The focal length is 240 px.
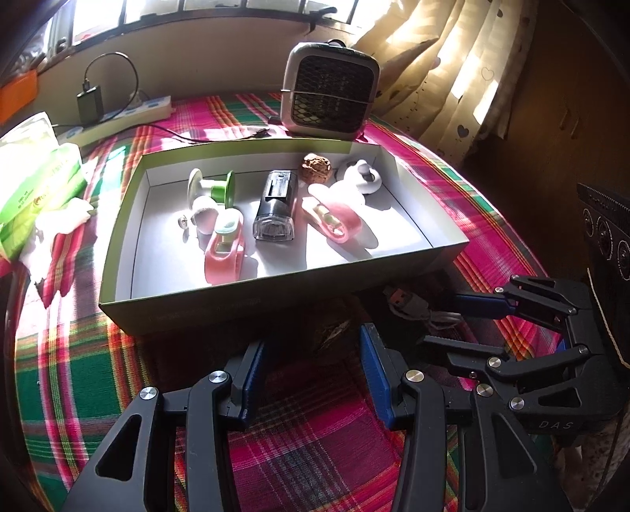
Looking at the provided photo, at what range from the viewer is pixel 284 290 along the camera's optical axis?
118 mm

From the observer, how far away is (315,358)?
0.408ft

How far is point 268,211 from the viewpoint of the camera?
0.153m

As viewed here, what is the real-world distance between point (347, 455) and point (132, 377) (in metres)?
0.120

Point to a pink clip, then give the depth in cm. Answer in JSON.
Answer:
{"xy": [225, 252], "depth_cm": 12.7}

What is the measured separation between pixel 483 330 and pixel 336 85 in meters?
0.304

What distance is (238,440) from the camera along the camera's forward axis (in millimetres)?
90

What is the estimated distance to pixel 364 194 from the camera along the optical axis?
22.2cm

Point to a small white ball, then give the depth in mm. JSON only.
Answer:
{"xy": [205, 215], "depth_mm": 141}

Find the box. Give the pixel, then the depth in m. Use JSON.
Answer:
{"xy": [276, 299], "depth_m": 0.124}

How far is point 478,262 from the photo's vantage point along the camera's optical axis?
0.684 feet

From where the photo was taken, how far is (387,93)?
0.503 metres

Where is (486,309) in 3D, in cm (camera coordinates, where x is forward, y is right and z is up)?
(13.6, 11.9, -2.9)

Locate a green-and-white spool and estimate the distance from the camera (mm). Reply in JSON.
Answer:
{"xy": [215, 189], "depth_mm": 152}

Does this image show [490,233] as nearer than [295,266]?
No

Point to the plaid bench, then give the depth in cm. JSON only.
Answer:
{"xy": [315, 433], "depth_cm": 10.0}

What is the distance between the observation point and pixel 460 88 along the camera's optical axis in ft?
1.704

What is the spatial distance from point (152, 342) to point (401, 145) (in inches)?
16.91

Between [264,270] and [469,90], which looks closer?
[264,270]

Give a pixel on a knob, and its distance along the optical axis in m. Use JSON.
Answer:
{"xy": [360, 177], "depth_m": 0.212}

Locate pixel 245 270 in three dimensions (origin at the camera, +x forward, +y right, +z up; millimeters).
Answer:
(147, -43, -2)

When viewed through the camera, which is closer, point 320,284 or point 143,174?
point 320,284

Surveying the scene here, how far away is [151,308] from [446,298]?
7.07 inches
